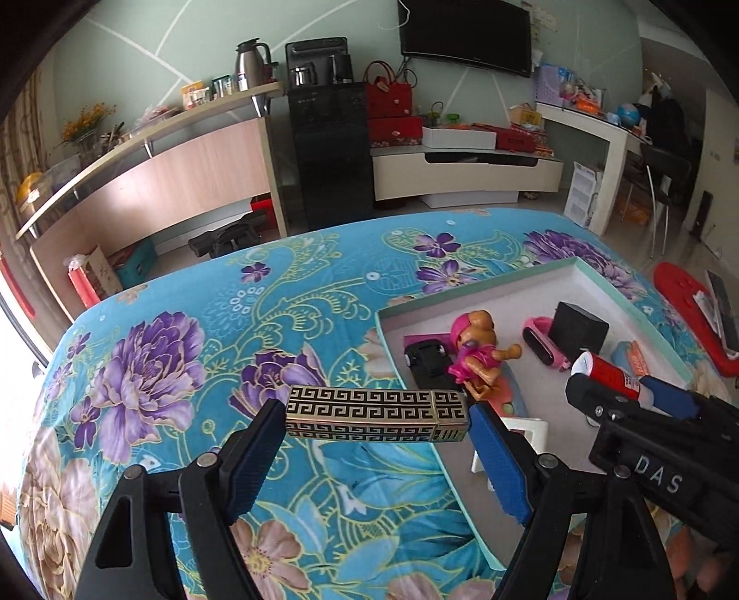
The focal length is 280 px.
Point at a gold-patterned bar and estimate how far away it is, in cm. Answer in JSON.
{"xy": [319, 413], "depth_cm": 10.8}
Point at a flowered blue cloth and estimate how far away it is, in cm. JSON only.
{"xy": [170, 365], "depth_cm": 25.6}
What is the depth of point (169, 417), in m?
0.211
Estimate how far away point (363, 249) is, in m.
0.372
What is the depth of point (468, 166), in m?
1.248
